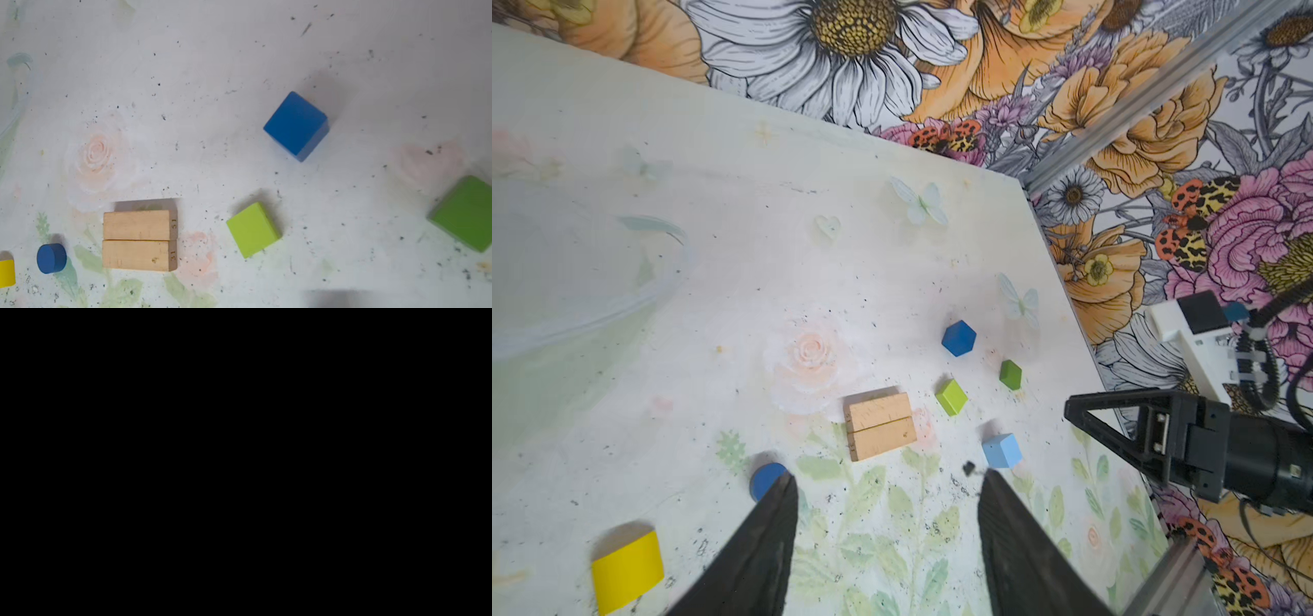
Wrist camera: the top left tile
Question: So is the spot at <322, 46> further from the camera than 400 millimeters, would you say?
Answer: Nope.

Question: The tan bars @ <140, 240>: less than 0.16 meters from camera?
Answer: Nope.

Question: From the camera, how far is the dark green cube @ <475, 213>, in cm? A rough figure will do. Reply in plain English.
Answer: The camera sees the dark green cube @ <475, 213> at a depth of 18 centimeters.

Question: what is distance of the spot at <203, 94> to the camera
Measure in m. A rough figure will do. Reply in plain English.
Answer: The range from the camera to the spot at <203, 94> is 0.26 meters.

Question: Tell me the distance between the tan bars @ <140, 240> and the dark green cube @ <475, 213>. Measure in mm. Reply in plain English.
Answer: distance from the tan bars @ <140, 240> to the dark green cube @ <475, 213> is roughly 229 millimeters

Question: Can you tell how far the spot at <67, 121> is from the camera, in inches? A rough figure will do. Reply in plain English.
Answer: In this image, the depth of the spot at <67, 121> is roughly 12 inches.

